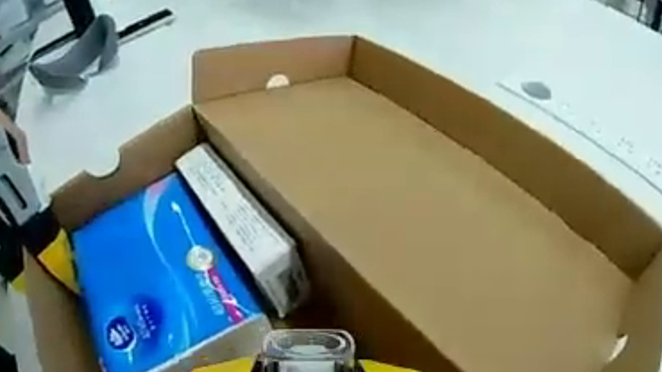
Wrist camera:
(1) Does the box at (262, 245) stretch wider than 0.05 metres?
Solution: No
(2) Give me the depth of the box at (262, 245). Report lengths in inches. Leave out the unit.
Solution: 7.9
